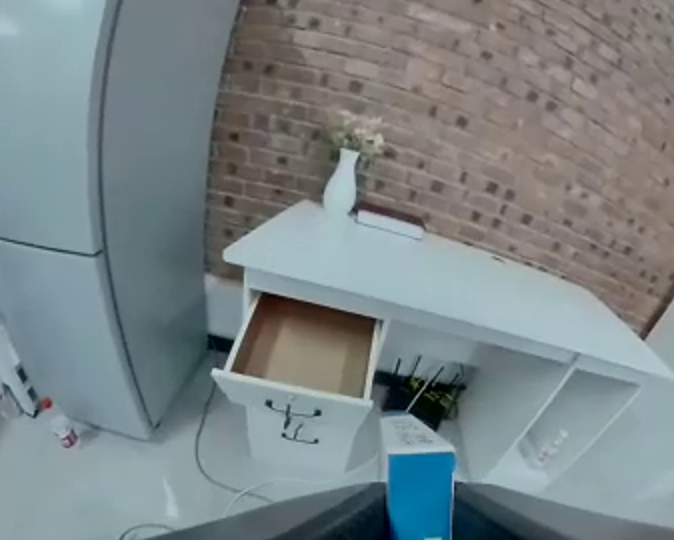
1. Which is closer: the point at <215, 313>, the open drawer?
the open drawer
